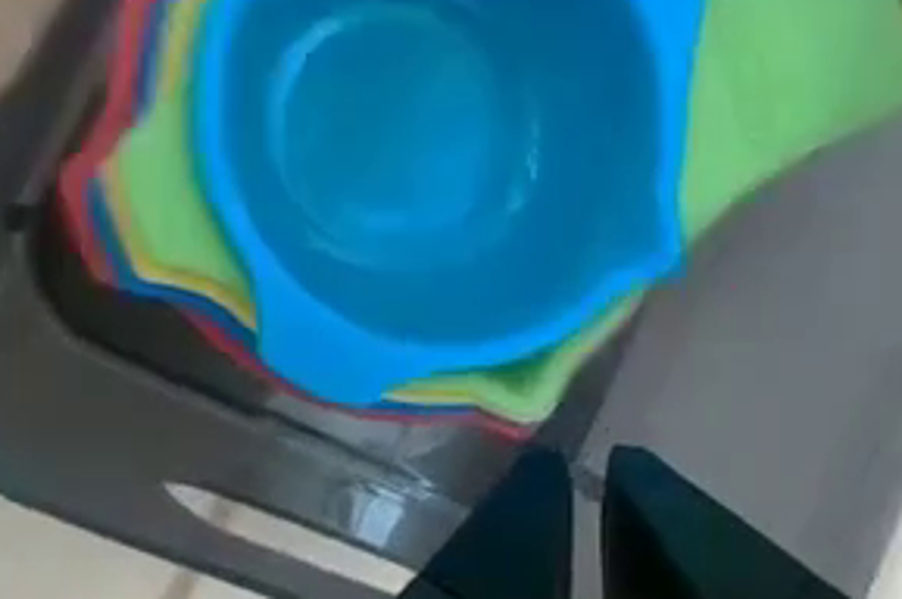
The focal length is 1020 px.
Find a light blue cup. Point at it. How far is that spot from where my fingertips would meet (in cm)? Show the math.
Where the fingertips would meet: pixel (591, 494), depth ≈ 10.9 cm
Light blue cup: pixel (457, 14), depth ≈ 14.0 cm
Ahead = object depth - fingertip depth = 14.0 - 10.9 = 3.1 cm
Right of the fingertips ≈ -1.5 cm
Down from the fingertips ≈ -6.1 cm
Distance = sqrt(ahead^2 + right^2 + down^2) = sqrt(3.1^2 + (-1.5)^2 + (-6.1)^2) = 7.0 cm
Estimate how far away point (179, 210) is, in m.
0.123
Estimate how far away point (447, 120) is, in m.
0.141
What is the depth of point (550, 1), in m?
0.137
